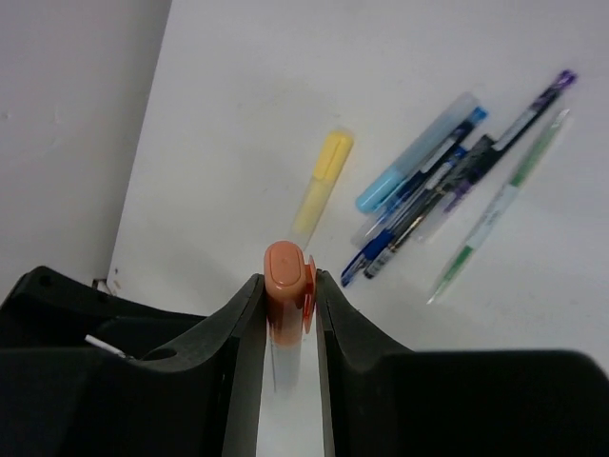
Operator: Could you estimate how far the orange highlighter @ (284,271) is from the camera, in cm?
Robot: ~12.8 cm
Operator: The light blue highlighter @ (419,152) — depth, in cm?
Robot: ~27.4 cm
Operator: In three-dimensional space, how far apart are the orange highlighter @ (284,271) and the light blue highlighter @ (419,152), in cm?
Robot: ~18.5 cm
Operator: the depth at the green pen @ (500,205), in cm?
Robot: ~24.5 cm
